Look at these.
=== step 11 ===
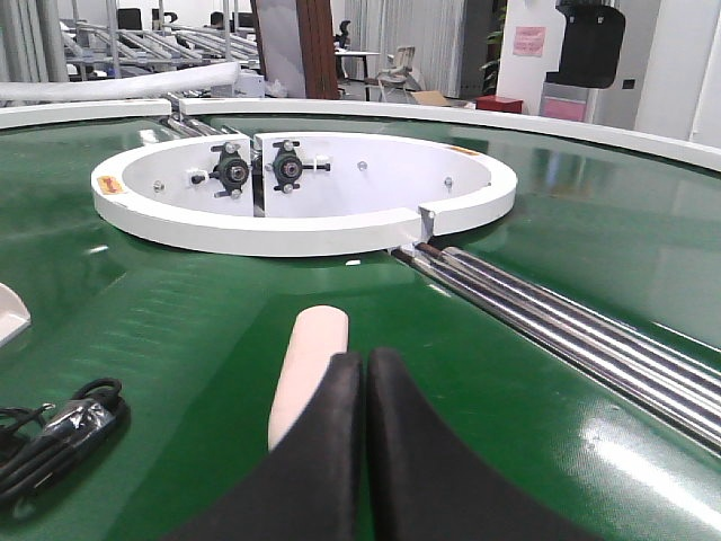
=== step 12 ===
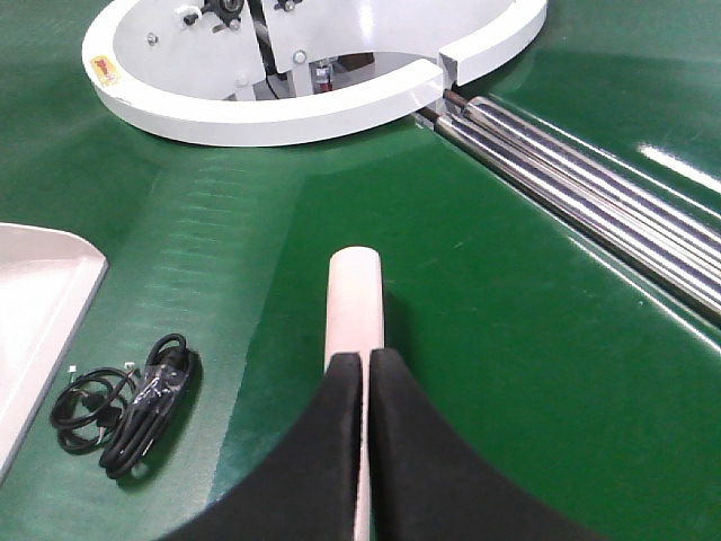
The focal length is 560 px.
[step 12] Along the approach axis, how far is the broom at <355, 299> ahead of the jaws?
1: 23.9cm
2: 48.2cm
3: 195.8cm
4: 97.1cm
1
